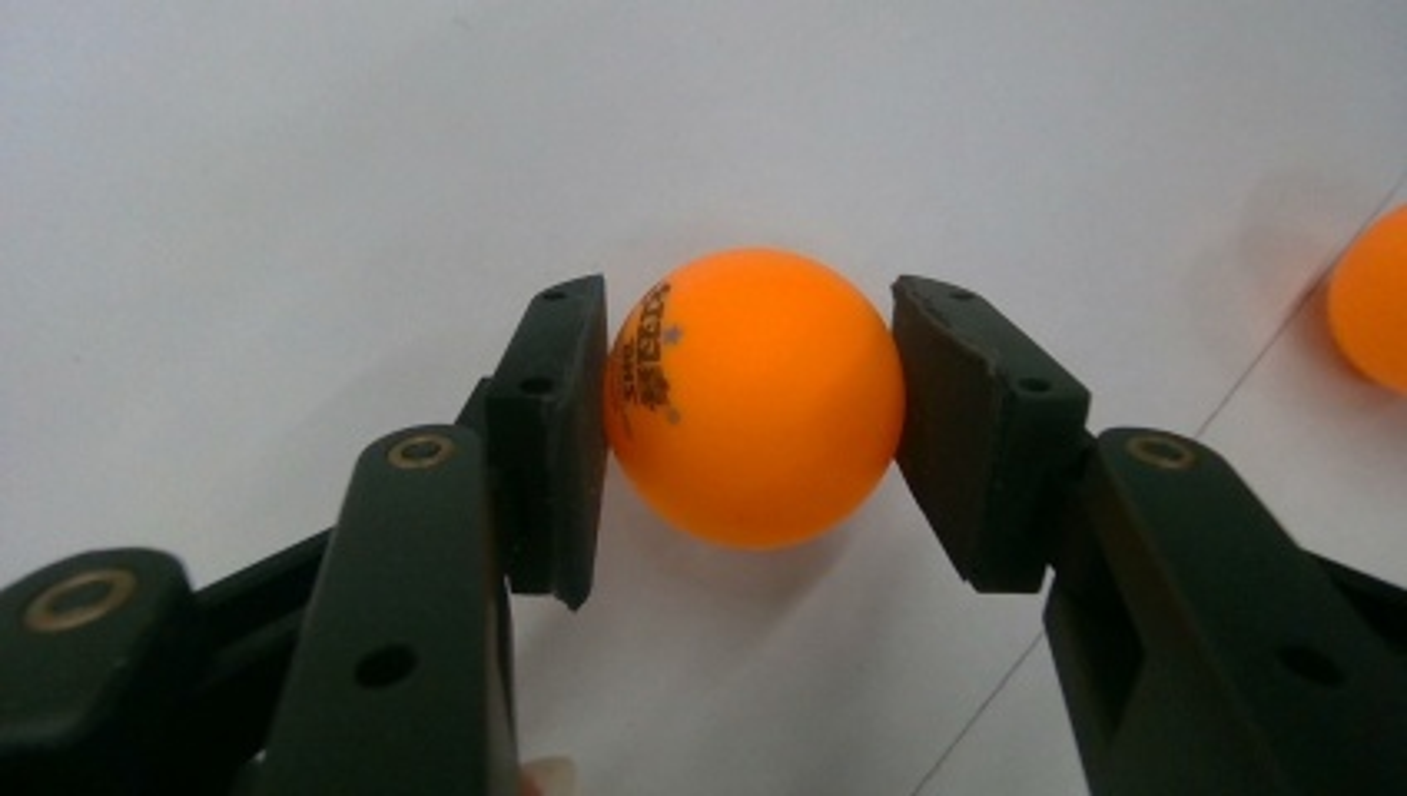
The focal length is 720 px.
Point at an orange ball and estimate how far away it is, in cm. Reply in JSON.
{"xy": [754, 376], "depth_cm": 8.4}
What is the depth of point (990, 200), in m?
0.14
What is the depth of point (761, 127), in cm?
14.4
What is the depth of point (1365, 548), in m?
0.13
